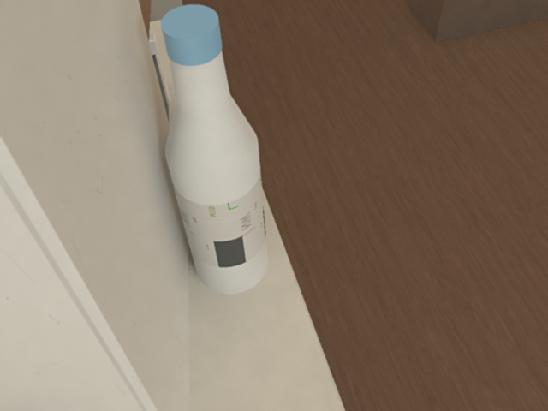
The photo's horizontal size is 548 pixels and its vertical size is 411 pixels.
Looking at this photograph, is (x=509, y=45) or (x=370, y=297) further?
(x=509, y=45)

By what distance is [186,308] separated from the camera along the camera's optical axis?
44.3 cm

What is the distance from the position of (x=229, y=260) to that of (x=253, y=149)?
99 millimetres

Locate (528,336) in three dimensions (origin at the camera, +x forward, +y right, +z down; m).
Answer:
(1.224, 0.535, 0.276)

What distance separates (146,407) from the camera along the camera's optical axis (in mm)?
291

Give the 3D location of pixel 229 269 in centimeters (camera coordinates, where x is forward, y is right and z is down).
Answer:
(43.6, -3.3, 4.8)

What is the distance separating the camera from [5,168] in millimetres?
151

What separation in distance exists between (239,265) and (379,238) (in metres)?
1.00

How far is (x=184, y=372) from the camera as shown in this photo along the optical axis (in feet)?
1.32

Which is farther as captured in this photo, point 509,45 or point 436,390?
point 509,45

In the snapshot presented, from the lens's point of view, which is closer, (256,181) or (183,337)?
(256,181)

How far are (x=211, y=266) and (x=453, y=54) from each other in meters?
1.58

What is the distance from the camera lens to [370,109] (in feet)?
5.48

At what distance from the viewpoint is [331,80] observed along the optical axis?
175.3 centimetres

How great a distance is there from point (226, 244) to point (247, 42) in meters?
1.58

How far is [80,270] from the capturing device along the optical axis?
0.639 feet

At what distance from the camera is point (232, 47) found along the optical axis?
1.87 metres
